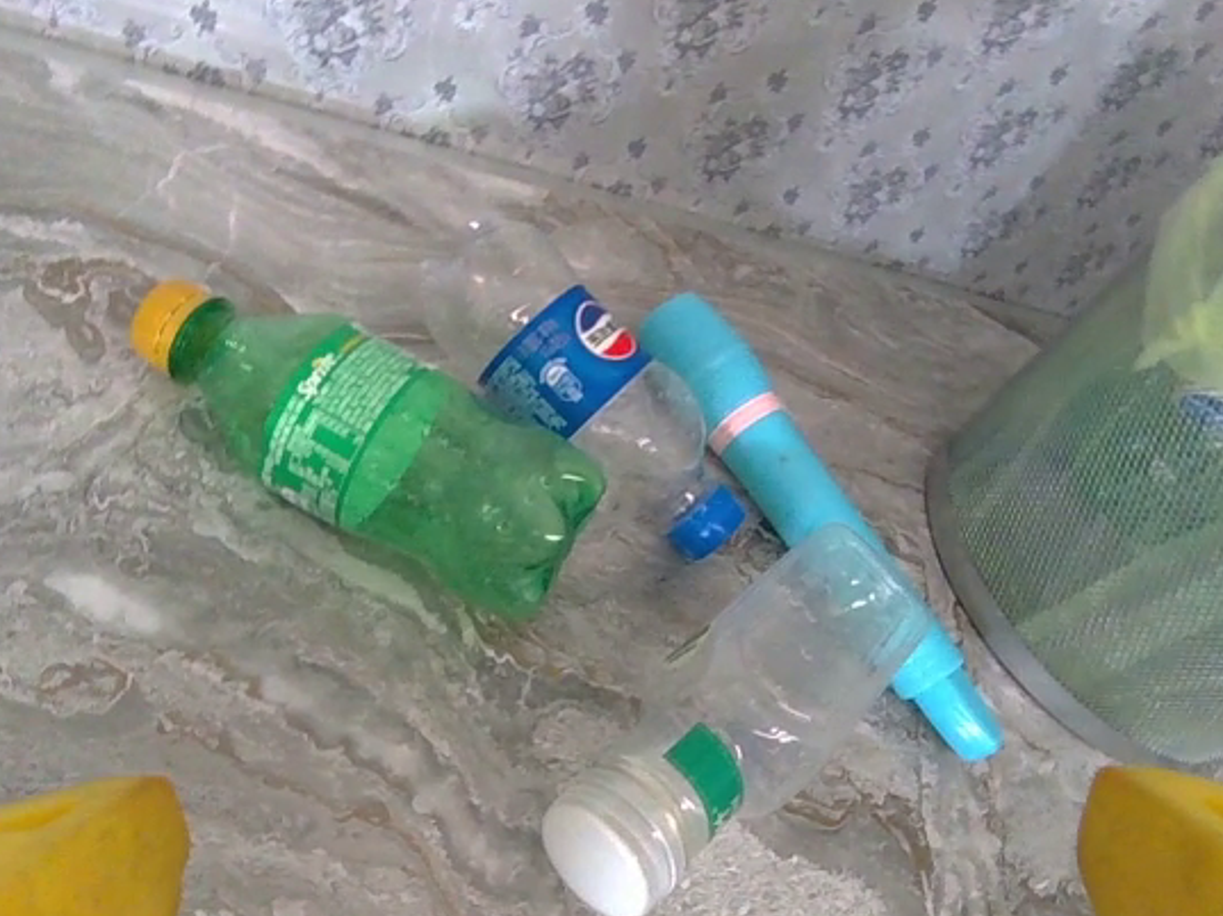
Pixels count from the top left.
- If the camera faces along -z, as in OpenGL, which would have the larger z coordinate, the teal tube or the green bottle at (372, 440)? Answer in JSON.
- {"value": "the green bottle"}
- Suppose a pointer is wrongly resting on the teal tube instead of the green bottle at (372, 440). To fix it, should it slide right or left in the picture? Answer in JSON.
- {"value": "left"}
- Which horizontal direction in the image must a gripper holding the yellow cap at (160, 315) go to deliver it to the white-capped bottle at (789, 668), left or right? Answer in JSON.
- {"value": "right"}
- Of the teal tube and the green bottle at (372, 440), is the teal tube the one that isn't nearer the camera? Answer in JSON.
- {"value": "yes"}
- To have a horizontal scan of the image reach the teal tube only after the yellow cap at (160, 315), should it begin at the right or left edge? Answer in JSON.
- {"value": "left"}
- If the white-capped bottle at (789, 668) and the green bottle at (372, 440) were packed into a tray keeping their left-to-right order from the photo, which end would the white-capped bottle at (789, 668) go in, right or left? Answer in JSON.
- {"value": "right"}
